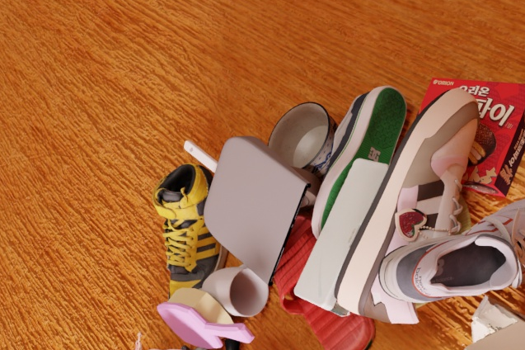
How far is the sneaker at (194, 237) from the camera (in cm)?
118.1
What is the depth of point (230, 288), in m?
1.087
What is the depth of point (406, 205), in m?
0.827
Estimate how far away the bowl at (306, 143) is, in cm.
111.8
